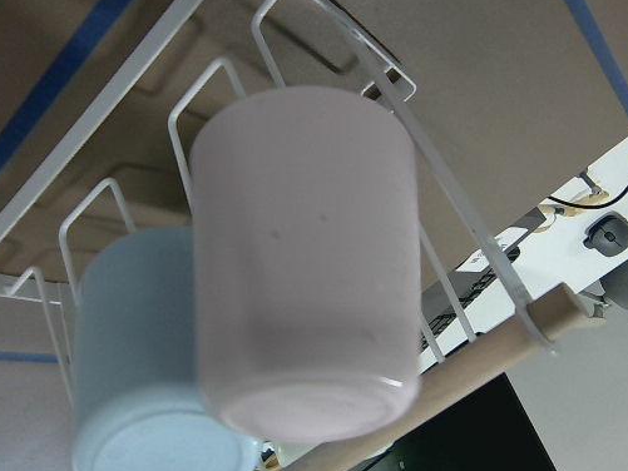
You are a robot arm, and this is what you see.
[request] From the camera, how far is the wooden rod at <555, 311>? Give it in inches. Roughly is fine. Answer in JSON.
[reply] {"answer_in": 7}
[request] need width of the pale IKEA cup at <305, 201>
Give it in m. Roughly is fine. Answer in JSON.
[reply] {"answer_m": 0.07}
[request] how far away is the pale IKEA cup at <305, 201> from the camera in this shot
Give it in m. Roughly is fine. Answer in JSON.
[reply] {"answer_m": 0.15}
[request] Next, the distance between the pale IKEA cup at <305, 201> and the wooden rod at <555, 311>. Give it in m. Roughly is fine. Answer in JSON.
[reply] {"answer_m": 0.08}
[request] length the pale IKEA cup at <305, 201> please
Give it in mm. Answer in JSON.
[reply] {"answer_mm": 101}
